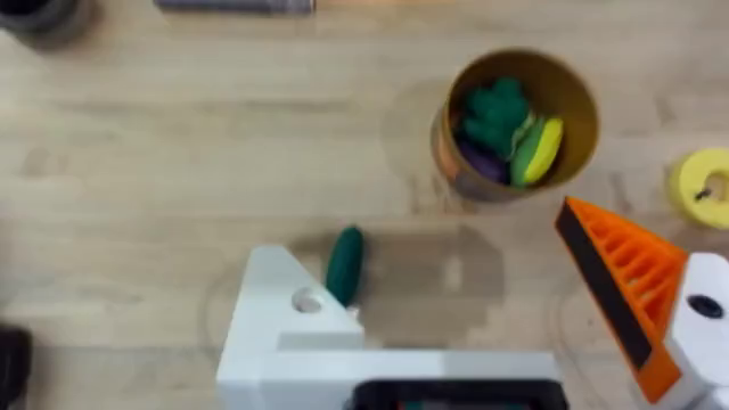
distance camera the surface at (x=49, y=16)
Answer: The depth is 18.5 in.
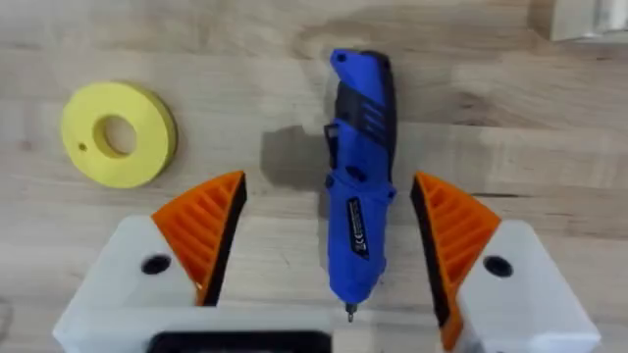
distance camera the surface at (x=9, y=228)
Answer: The depth is 13.0 in.
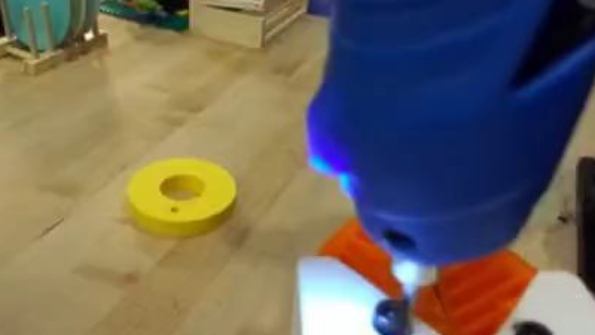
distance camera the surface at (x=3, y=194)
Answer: The depth is 17.1 in.
